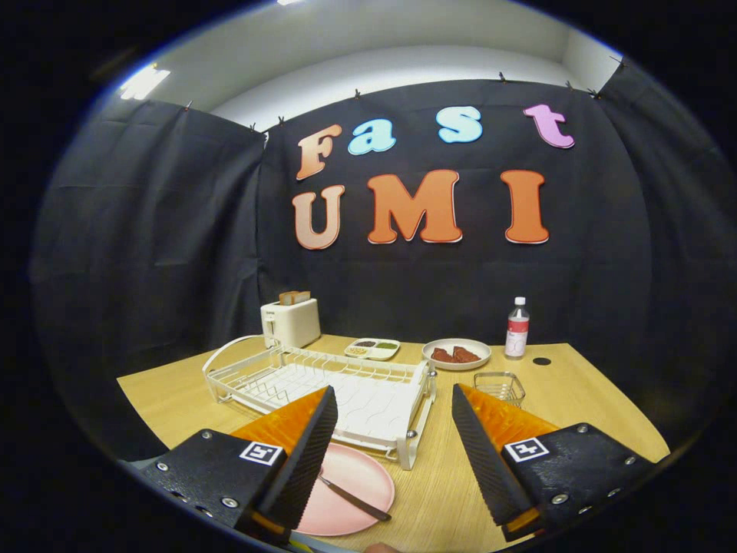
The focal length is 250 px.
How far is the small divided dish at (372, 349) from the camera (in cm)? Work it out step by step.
Actual size ≈ 16.1 cm
Edge pixels: (346, 347), (398, 351)
Apparent size = √((398 − 346)² + (351 − 347)²) = 52 px
Depth = focal length × actual size / apparent size = 250 × 16.1 / 52 = 77.4 cm
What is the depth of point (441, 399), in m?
0.455
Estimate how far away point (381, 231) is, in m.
0.901
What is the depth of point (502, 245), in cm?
76.4
